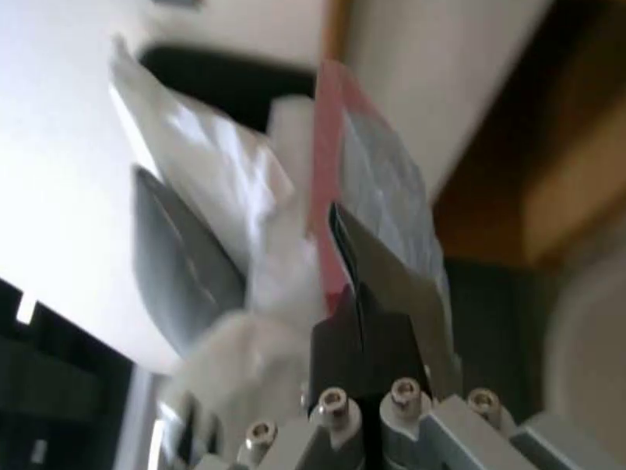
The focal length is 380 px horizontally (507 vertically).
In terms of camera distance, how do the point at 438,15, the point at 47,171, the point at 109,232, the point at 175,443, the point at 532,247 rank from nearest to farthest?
the point at 438,15
the point at 175,443
the point at 532,247
the point at 47,171
the point at 109,232

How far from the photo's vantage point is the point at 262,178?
70.1cm

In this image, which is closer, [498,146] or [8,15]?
[498,146]

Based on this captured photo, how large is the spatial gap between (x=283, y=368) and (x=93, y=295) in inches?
71.34

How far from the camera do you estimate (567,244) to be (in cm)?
55.2

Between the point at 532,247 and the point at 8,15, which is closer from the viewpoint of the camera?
the point at 532,247

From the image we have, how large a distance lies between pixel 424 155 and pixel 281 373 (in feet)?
0.984

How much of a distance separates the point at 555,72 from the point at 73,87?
1.012 m

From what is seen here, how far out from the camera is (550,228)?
0.561 metres

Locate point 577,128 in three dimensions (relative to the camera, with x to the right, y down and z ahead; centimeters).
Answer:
(37.6, -11.3, 51.5)

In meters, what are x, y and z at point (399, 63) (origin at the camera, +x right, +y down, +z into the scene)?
(0.077, -0.113, 0.330)

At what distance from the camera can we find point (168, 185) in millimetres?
804

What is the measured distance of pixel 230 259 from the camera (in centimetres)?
81.8

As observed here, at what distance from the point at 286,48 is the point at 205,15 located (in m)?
0.159

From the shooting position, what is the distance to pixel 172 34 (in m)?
0.786

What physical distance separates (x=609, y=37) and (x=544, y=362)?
15.47 inches

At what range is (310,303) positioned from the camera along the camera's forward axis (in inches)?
24.63

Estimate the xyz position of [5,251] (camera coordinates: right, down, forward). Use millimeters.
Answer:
(-1336, 55, 1708)

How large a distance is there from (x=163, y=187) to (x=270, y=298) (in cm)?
31.2

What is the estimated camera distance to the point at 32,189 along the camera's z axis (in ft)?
4.272

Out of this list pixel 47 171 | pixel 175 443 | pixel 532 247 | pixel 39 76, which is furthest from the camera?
pixel 47 171

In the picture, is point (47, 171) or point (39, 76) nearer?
point (39, 76)

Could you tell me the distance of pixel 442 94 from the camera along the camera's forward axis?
13.86 inches
